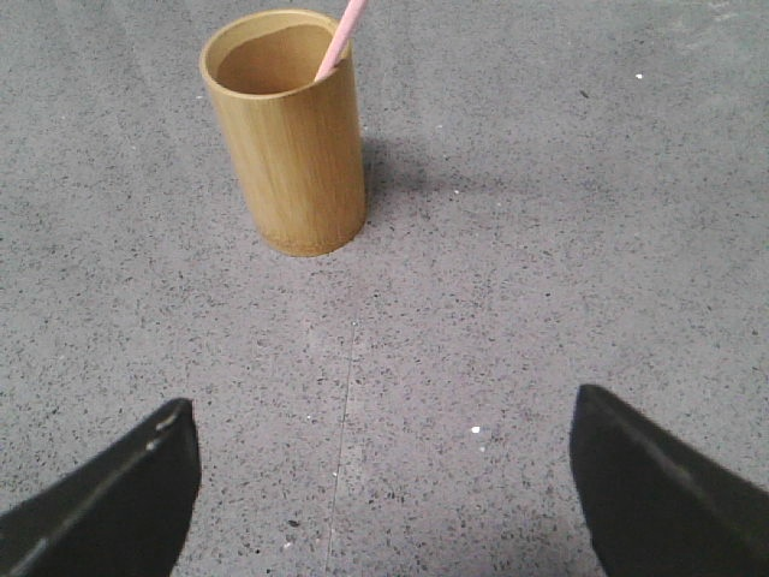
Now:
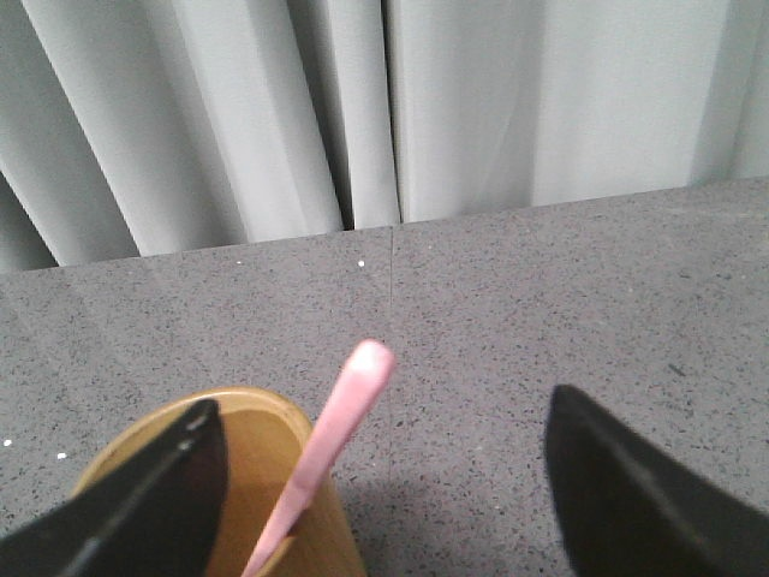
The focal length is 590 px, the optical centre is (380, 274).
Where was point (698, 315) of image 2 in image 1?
[611, 63]
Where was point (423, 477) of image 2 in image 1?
[399, 138]
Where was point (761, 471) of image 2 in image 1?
[616, 150]
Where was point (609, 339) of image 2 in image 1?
[544, 72]
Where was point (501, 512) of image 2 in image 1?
[446, 158]
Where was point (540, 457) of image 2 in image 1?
[478, 133]
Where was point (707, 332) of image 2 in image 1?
[613, 74]
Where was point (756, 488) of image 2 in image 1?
[609, 158]
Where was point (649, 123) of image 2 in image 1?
out of view
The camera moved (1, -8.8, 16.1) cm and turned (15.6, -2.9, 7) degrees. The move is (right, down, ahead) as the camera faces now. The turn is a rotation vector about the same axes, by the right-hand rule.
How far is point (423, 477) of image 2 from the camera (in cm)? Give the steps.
In image 1: (399, 138)
Lens distortion: small
Corrected for the turn = (399, 138) rotated by (-15.6, 2.9, -7) degrees = (422, 297)
Parallax in y = 297 − 477 = -180 px
Pixels from centre = 297 − 274 = 23 px
Depth = (focal length × move down − pixels from centre × move ahead) ÷ parallax = (590 × (-8.8) − 23 × 16.1) ÷ (-180) = (-5192 − 370.3) ÷ (-180) = -5562.3 ÷ (-180) = 30.9 cm
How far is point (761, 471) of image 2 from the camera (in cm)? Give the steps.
In image 1: (616, 150)
Lens distortion: small
Corrected for the turn = (616, 150) rotated by (-15.6, 2.9, -7) degrees = (638, 282)
Parallax in y = 282 − 471 = -189 px
Pixels from centre = 282 − 274 = 8 px
Depth = (focal length × move down − pixels from centre × move ahead) ÷ parallax = (590 × (-8.8) − 8 × 16.1) ÷ (-189) = (-5192 − 128.8) ÷ (-189) = -5320.8 ÷ (-189) = 28.2 cm
